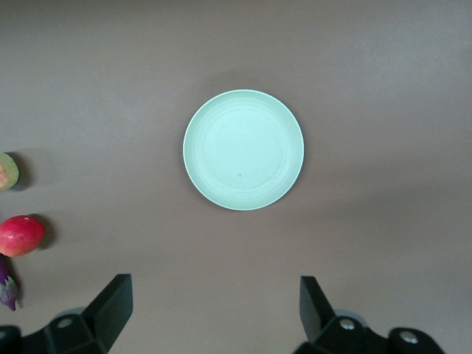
Q: How far ahead of the fingertips, along the gripper's axis, is the green plate at (243,140), in inches? Return JSON.
A: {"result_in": 15.7}
Q: Need the left-right offset of the green plate at (243,140) wrt the fingertips. (in inches) Return JSON. Count left as positive.
A: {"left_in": -1.0}
Q: From the camera's perspective on the wrist, up or down to point at the green plate at (243,140)? Return JSON.
A: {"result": "up"}
